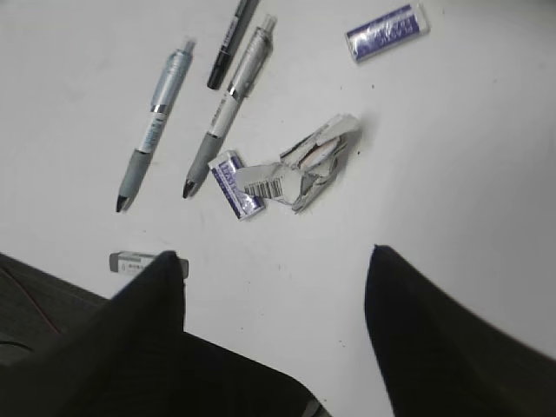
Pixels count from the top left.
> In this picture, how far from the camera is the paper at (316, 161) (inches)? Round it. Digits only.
11
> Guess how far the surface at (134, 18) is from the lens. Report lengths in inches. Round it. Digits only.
13
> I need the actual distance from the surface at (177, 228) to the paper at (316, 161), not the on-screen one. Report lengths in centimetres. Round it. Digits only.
12
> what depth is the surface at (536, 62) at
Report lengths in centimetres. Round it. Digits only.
25
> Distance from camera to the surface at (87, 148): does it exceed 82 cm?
No
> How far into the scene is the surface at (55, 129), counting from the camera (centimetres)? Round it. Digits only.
35
